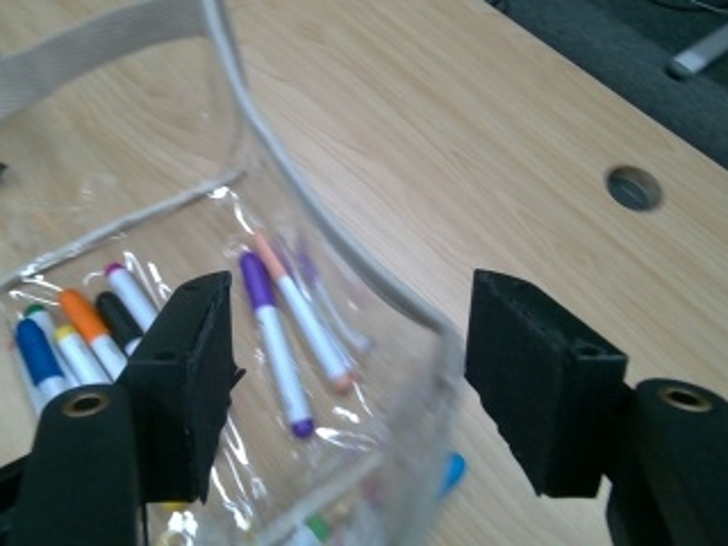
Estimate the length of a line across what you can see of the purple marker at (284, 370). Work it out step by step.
Physical size: about 13.1 cm
Opposite edges: (248, 253), (305, 435)
Apparent size = sqrt((305 - 248)^2 + (435 - 253)^2) = 191 px
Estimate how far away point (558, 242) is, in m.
0.39
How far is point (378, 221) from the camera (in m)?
0.39
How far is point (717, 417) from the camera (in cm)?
6.1
